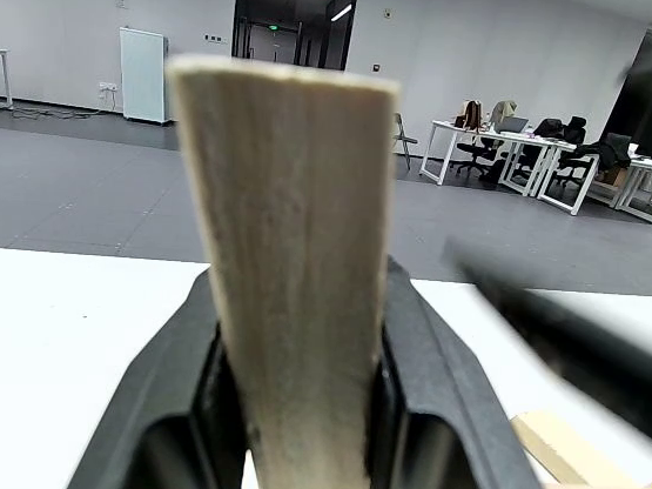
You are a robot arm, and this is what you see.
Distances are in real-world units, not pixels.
The direct distance between the point at <41, 433> and the point at <176, 389> works out to 26 centimetres.
Comparing the point at <279, 475> with the point at <186, 94>, the object at greater depth is the point at <279, 475>.
The real-world distance between the point at <186, 94> and the point at <395, 335> is approximately 5 centimetres.
